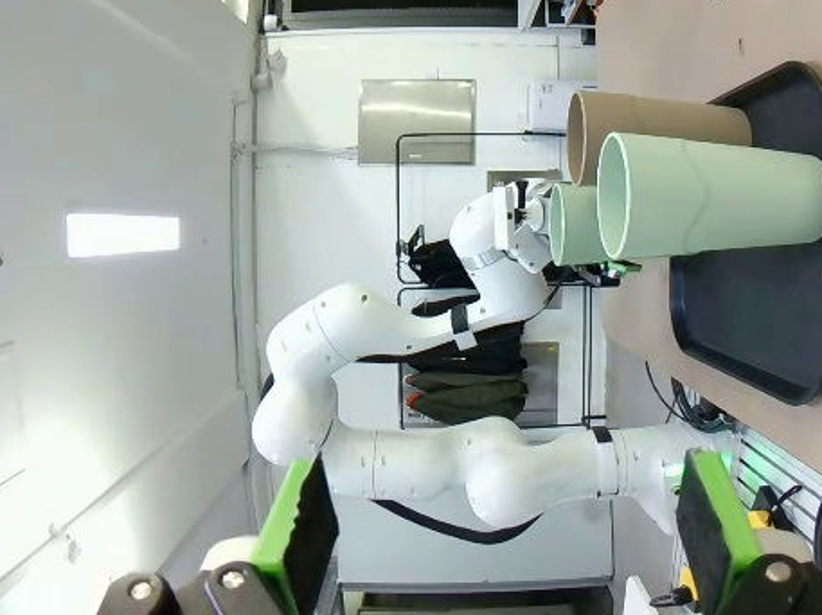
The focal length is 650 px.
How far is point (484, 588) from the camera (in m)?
4.602
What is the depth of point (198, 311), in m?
3.627
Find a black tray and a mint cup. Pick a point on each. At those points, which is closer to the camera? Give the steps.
Black tray: pixel (750, 310), depth ~ 55.6 cm
Mint cup: pixel (675, 195), depth ~ 39.8 cm
Comparison: 39.8 < 55.6
Closer to the camera: mint cup
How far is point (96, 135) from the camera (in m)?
2.457
